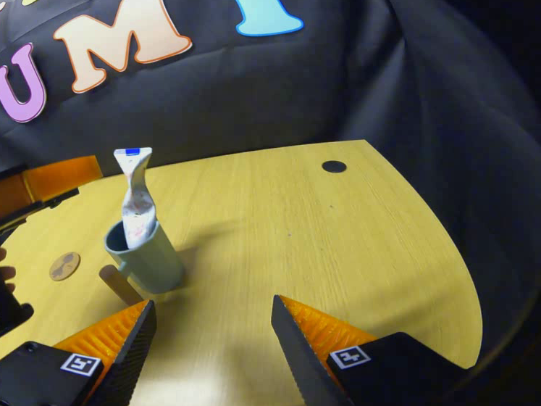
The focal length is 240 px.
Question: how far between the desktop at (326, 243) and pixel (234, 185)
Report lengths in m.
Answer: My estimate is 0.244 m.

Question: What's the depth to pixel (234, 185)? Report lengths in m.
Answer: About 0.479 m.

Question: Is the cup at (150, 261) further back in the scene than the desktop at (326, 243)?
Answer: No.

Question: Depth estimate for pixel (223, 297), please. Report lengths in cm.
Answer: That's 26.1 cm.

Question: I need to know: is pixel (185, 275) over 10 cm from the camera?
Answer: Yes.

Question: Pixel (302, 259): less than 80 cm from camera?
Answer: Yes.

